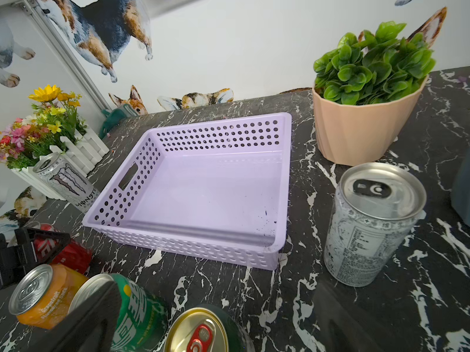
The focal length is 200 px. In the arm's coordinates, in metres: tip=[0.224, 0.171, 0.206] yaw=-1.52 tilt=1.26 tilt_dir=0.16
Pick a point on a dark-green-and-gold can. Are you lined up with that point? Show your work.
Dark-green-and-gold can: pixel (204, 331)
Spot straight below the gripper: (270, 348)
Error right in the image ≈ -0.040 m
Error up in the image ≈ -0.001 m
Image right, in the arm's axes = (cos(yaw), sin(yaw)) = (cos(-1.52), sin(-1.52)) = (0.051, -0.999)
Image up, in the arm's axes = (-sin(yaw), cos(yaw)) = (0.999, 0.051)
Move = error right · image right + error up · image up = -0.040 · (0.051, -0.999) + (-0.001) · (0.999, 0.051) = (-0.003, 0.040) m
Target = tip + move = (0.224, 0.171) + (-0.003, 0.040) = (0.221, 0.211) m
Distance to move = √((-0.003)² + 0.040²) = 0.040 m
Lined up (within 0.02 m)? 0.040 ≥ 0.02, so no
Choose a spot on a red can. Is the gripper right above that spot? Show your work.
Red can: pixel (65, 249)
Spot straight below the gripper: (270, 348)
Error right in the image ≈ -0.323 m
Error up in the image ≈ 0.128 m
Image right, in the arm's axes = (cos(yaw), sin(yaw)) = (cos(-1.52), sin(-1.52)) = (0.051, -0.999)
Image up, in the arm's axes = (-sin(yaw), cos(yaw)) = (0.999, 0.051)
Move = error right · image right + error up · image up = -0.323 · (0.051, -0.999) + 0.128 · (0.999, 0.051) = (0.111, 0.329) m
Target = tip + move = (0.224, 0.171) + (0.111, 0.329) = (0.335, 0.500) m
Distance to move = √(0.111² + 0.329²) = 0.347 m
Lined up (within 0.02 m)? 0.347 ≥ 0.02, so no
